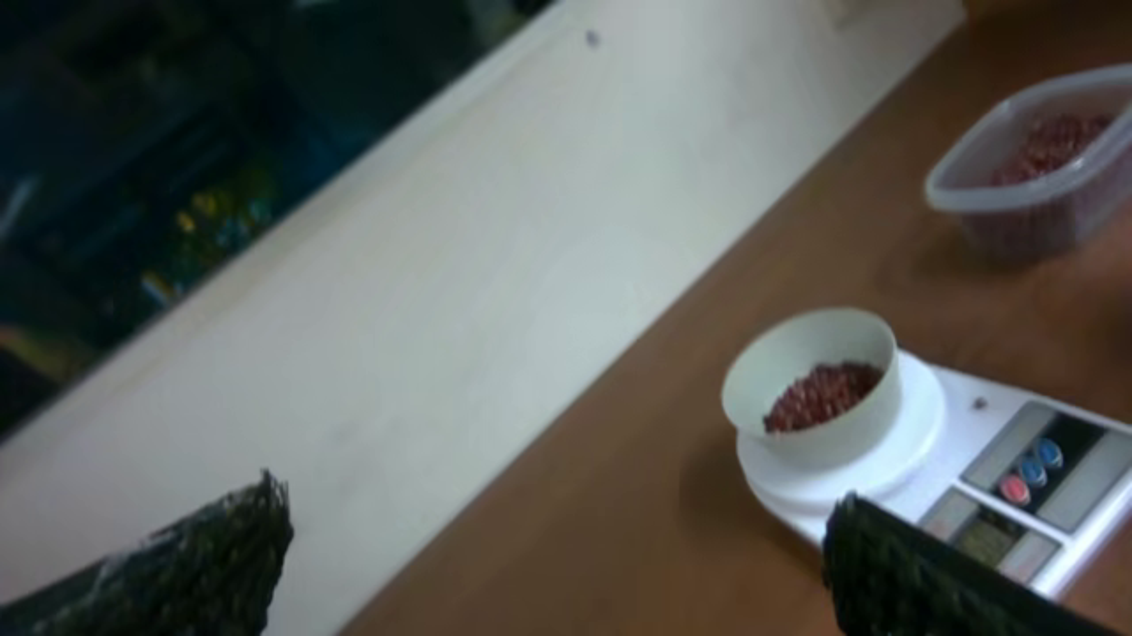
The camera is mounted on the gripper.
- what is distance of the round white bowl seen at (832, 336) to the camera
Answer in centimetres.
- 41.3 cm, roughly.
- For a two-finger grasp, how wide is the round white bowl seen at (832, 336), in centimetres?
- About 11.3 cm.
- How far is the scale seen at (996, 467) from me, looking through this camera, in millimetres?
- I'd estimate 319 mm.
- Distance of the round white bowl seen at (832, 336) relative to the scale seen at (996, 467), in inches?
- Around 5.0 in, point to point.
